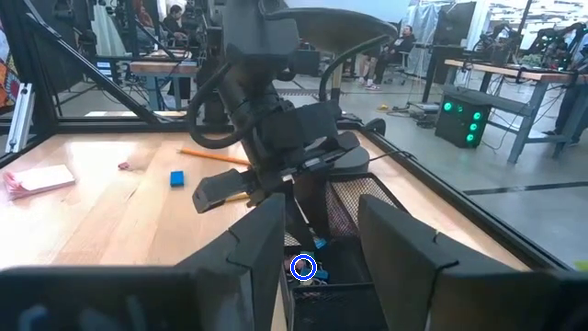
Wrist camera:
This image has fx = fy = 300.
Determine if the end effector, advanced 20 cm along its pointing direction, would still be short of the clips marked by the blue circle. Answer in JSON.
{"answer": false}

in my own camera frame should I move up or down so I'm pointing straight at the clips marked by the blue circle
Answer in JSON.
{"answer": "down"}

